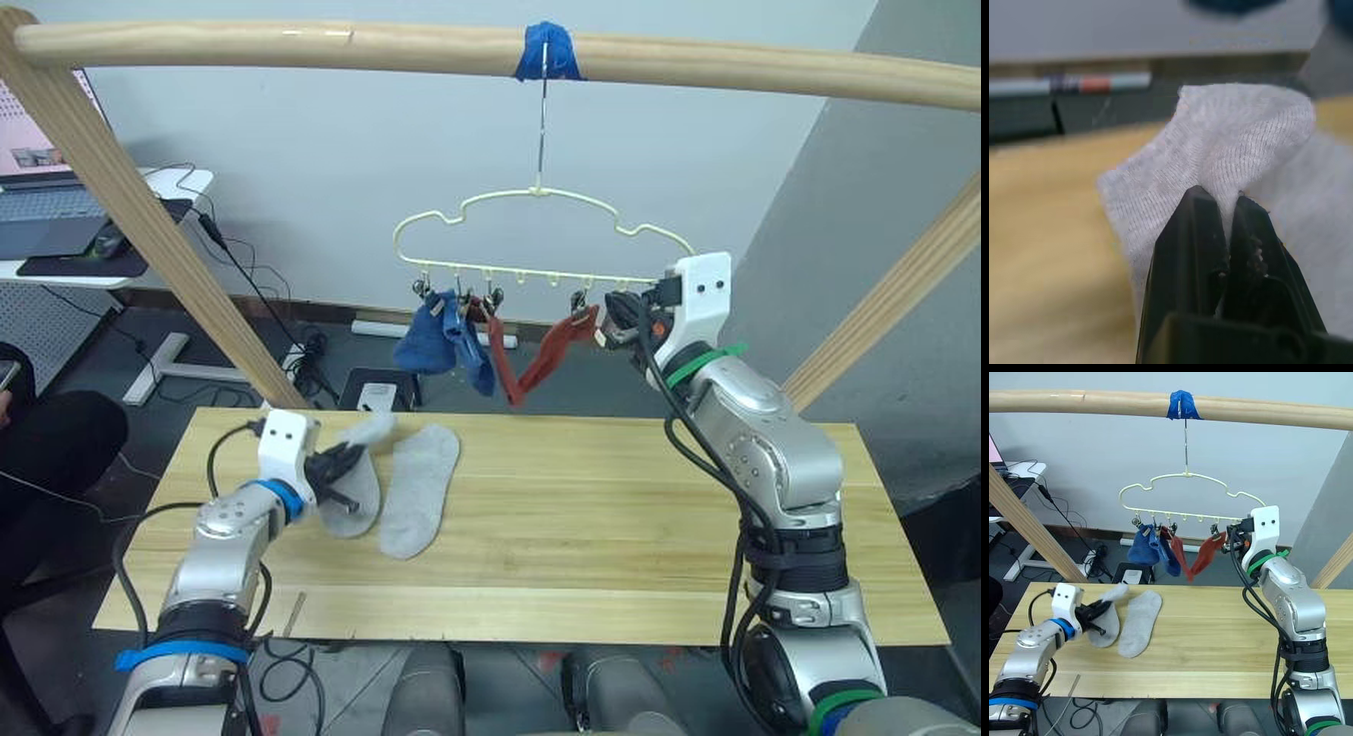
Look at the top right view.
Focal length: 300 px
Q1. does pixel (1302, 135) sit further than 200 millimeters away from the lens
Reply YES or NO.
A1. NO

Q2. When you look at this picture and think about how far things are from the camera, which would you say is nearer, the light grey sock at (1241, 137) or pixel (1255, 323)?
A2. pixel (1255, 323)

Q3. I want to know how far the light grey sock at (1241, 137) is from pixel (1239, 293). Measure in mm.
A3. 51

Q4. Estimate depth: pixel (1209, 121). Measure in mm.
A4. 126

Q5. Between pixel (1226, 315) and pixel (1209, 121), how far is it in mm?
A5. 80

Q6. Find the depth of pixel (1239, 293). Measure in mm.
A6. 66

